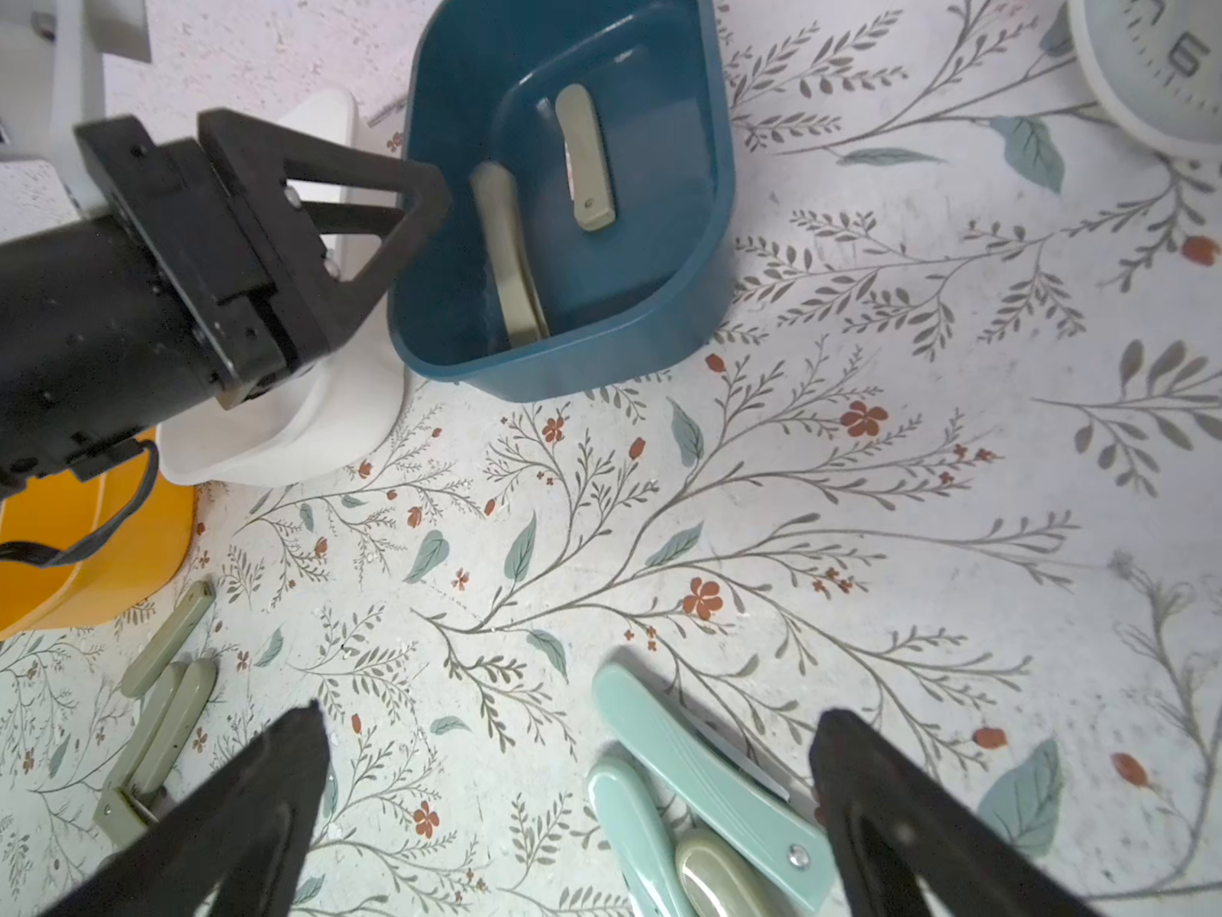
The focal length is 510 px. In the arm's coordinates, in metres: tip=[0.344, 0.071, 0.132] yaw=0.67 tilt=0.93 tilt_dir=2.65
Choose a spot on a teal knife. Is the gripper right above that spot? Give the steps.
Teal knife: pixel (787, 848)
Spot straight below the gripper: (726, 698)
Offset right in the image: about 0.017 m
Offset up in the image: about -0.043 m
Image right, in the arm's axes = (cos(yaw), sin(yaw)) = (cos(0.67), sin(0.67)) = (0.784, 0.621)
Image up, in the arm's axes = (-sin(yaw), cos(yaw)) = (-0.621, 0.784)
Move = offset right * image right + offset up * image up = 0.017 * (0.784, 0.621) + (-0.043) * (-0.621, 0.784) = (0.040, -0.023) m
New position = tip + move = (0.344, 0.071) + (0.040, -0.023) = (0.384, 0.048) m
Length of the move = sqrt(0.040^2 + (-0.023)^2) = 0.046 m
Lined up (within 0.02 m)? 0.046 >= 0.02, so no
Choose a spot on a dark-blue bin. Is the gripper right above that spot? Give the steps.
Dark-blue bin: pixel (635, 284)
Spot straight below the gripper: (726, 698)
Offset right in the image: about -0.026 m
Offset up in the image: about 0.181 m
Image right, in the arm's axes = (cos(yaw), sin(yaw)) = (cos(0.67), sin(0.67)) = (0.784, 0.621)
Image up, in the arm's axes = (-sin(yaw), cos(yaw)) = (-0.621, 0.784)
Move = offset right * image right + offset up * image up = -0.026 * (0.784, 0.621) + 0.181 * (-0.621, 0.784) = (-0.133, 0.126) m
New position = tip + move = (0.344, 0.071) + (-0.133, 0.126) = (0.211, 0.197) m
Length of the move = sqrt((-0.133)^2 + 0.126^2) = 0.183 m
Lined up (within 0.02 m)? 0.183 >= 0.02, so no
